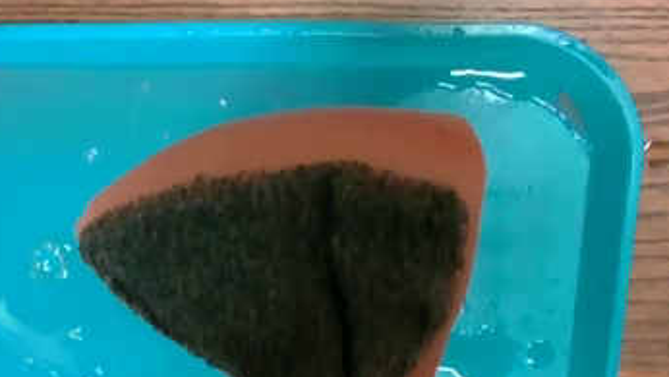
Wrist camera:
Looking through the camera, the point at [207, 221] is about 8 centimeters away.
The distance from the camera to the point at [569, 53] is 22 centimeters.
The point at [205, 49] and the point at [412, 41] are 8 centimeters apart.
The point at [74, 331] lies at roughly 27 centimeters from the camera.
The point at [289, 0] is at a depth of 24 centimeters.
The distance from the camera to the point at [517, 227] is 24 centimeters.
